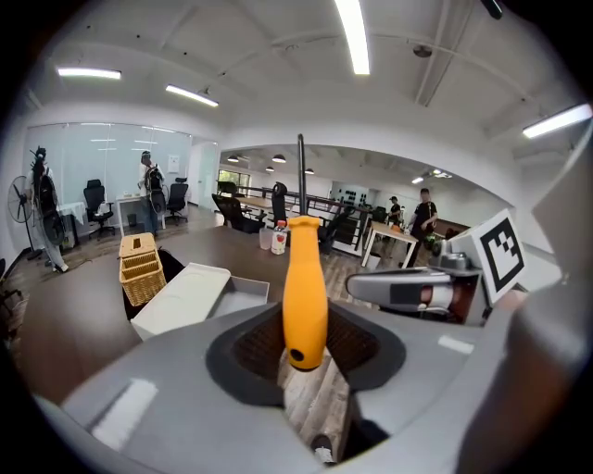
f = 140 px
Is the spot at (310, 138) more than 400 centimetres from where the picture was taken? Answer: No
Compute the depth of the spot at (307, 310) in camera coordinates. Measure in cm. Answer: It's 8.6 centimetres away.
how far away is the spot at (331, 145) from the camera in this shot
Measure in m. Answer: About 2.362 metres.
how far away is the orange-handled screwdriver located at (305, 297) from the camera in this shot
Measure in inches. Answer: I'd say 3.5 inches.
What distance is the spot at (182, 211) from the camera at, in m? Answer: It's about 2.948 metres away.
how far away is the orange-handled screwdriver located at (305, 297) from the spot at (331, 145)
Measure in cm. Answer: I get 294.5 centimetres.
